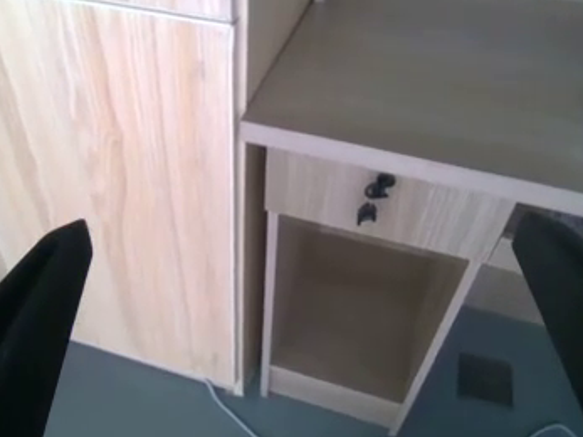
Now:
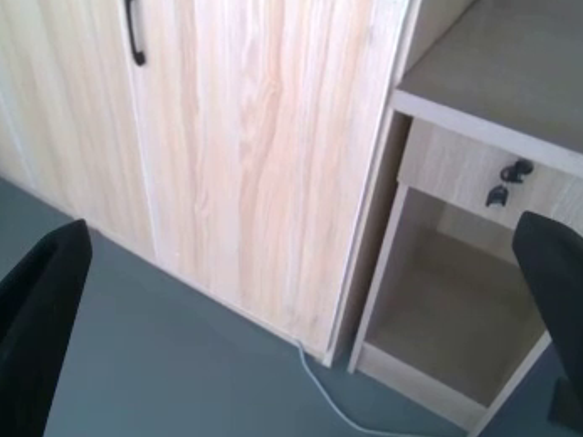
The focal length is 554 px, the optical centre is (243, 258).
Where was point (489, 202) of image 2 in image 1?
[360, 220]
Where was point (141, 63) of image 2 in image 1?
out of view
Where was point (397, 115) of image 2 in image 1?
[249, 146]
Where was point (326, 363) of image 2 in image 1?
[238, 393]
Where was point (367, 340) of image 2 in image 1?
[273, 363]
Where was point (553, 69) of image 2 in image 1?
[395, 72]
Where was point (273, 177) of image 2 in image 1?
[136, 225]
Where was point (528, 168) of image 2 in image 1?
[390, 182]
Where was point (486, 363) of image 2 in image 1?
[392, 359]
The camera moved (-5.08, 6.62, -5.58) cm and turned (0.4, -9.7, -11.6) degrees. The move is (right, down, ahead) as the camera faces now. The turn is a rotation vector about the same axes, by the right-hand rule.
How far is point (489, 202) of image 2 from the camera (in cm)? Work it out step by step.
Match in image 1: (360, 220)
Lens distortion: small
Without the rotation = (360, 220) rotated by (-0.4, 9.7, 11.6) degrees = (467, 257)
Parallax in y = 257 − 202 = 55 px
Pixels from centre = 257 − 258 = -1 px
Depth = (focal length × move down − pixels from centre × move ahead) / parallax = (554 × 6.62 − (-1) × (-5.58)) / 55 = (3667.48 − 5.58) / 55 = 3661.9 / 55 = 66.6 cm
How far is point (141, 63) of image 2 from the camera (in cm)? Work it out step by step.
Match in image 1: out of view, so can't triangulate
Estimated depth ≈ 82.4 cm
